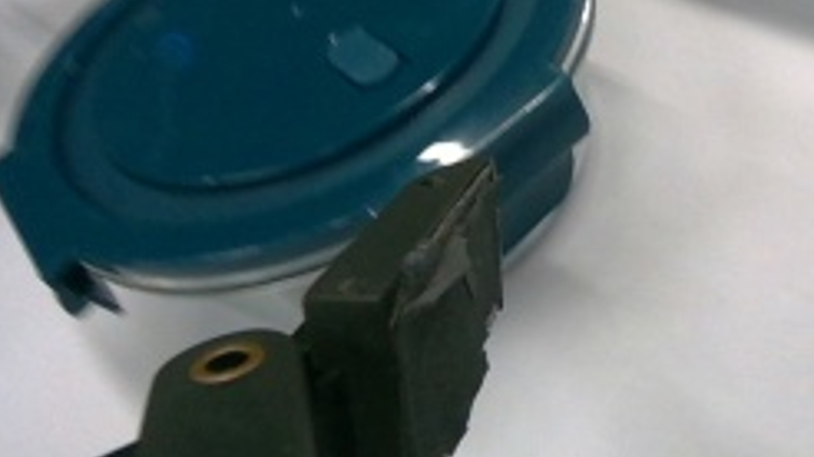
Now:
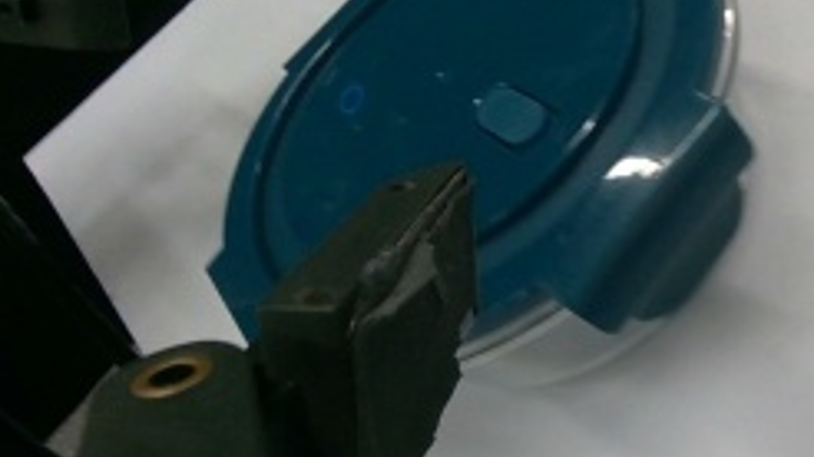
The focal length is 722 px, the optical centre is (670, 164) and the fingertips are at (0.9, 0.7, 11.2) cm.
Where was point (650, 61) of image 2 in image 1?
[507, 31]
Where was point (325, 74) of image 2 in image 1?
out of view
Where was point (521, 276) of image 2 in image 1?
[345, 205]
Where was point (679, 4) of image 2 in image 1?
out of view
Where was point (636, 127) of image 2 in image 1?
[484, 86]
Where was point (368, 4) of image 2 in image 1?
out of view
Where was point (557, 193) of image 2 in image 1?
[396, 135]
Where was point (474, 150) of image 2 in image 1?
[320, 84]
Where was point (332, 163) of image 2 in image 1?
[158, 79]
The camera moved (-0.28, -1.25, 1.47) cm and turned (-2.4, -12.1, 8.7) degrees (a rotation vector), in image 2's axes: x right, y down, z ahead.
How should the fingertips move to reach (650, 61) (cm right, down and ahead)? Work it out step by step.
Match in image 1: (507, 31)
Lens distortion: small
Without the rotation = (507, 31) rotated by (2.4, 12.1, -8.7) degrees = (641, 18)
Disparity in y = 18 − 61 = -43 px
Pixels from centre = 18 − 164 = -146 px
Depth = (focal length × move down − pixels from centre × move ahead) / disparity = (722 × (-1.25) − (-146) × 1.47) / (-43) = (-902.5 − (-214.62)) / (-43) = -687.88 / (-43) = 16.0 cm
Right of the camera = (x − centre x) × depth / focal length = (650 − 670) × 16.0 / 722 = -0.4 cm
Down from the camera = (y − centre y) × depth / focal length = (61 − 164) × 16.0 / 722 = -2.3 cm
From the fingertips = (right, down, depth) − fingertips = (-0.4, -2.3, 16.0) − (0.9, 0.7, 11.2) = (-1.3, -3.0, 4.8) cm
Between the fingers? no
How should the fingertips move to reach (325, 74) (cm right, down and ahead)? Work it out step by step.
Match in image 1: out of view, so can't triangulate
Depth ≈ 21.0 cm
Right of the camera = (x − centre x) × depth / focal length = (325 − 670) × 21.0 / 722 = -10.0 cm
Down from the camera = (y − centre y) × depth / focal length = (74 − 164) × 21.0 / 722 = -2.6 cm
From the fingertips = (right, down, depth) − fingertips = (-10.0, -2.6, 21.0) − (0.9, 0.7, 11.2) = (-10.9, -3.3, 9.8) cm
Between the fingers? no
